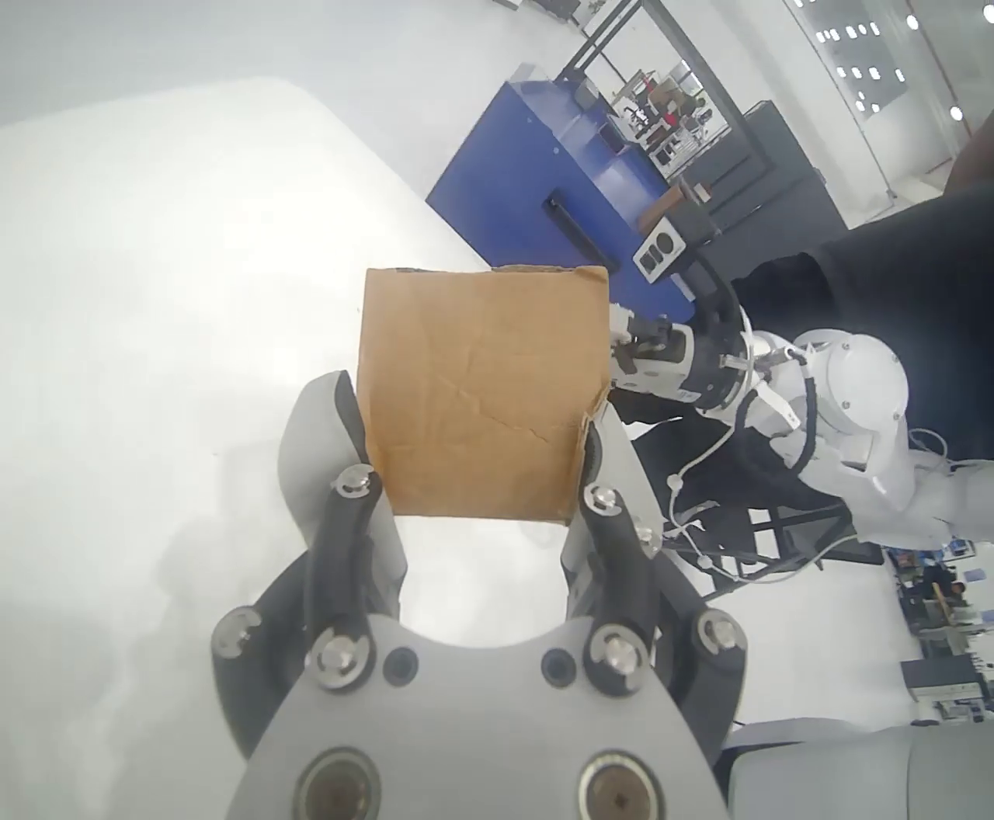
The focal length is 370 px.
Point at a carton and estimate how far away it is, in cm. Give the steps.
Location: (483, 388)
Endpoints: (356, 395), (604, 395)
Size in the image = 604 − 356 = 248 px
Physical size ≈ 7.8 cm
Depth = focal length × physical size / size in the image = 370 × 7.8 / 248 = 11.6 cm
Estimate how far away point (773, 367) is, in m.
0.286
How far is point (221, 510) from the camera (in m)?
0.213
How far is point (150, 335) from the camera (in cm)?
22.6
